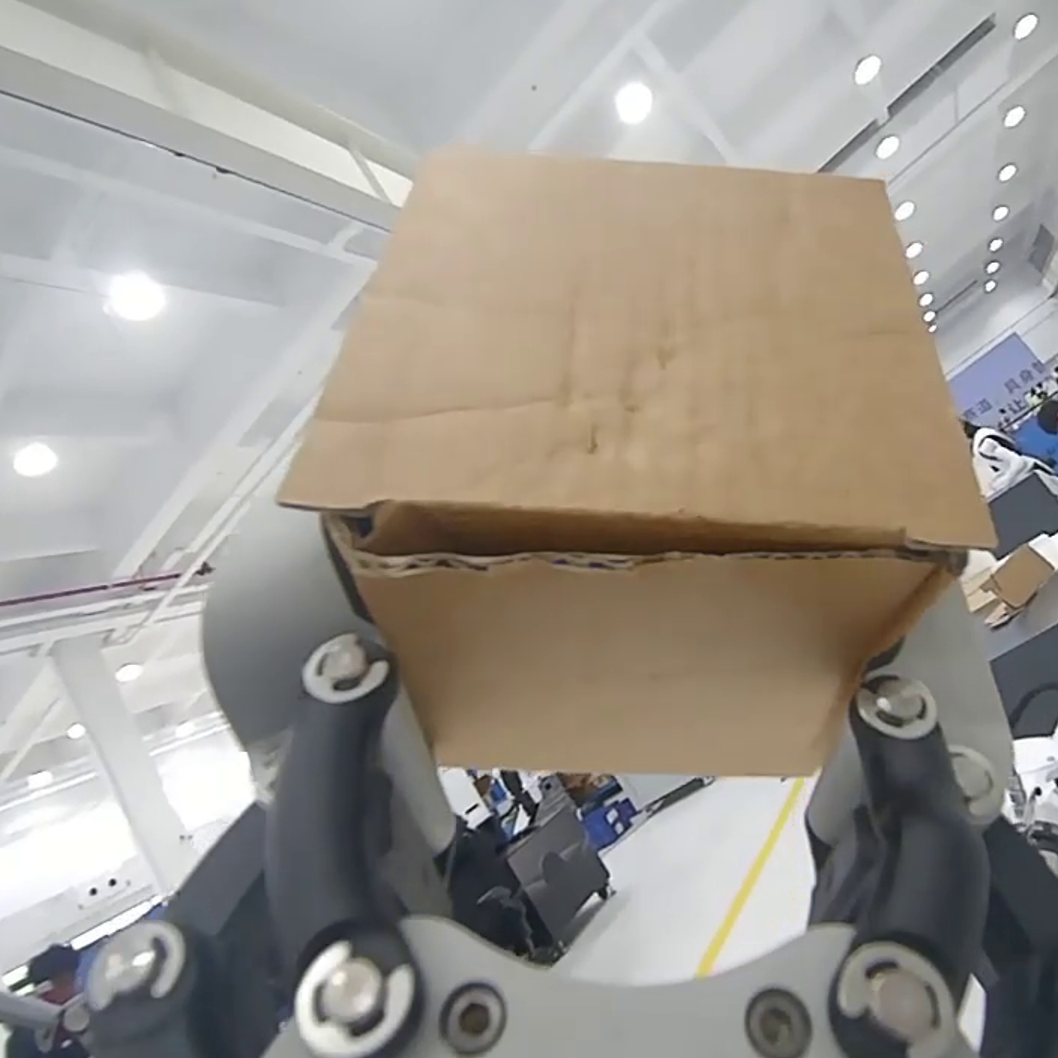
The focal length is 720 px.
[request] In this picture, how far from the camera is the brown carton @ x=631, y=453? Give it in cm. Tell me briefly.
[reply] Relative to the camera, the brown carton @ x=631, y=453 sits at a depth of 8.4 cm.
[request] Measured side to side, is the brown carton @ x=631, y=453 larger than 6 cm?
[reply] yes
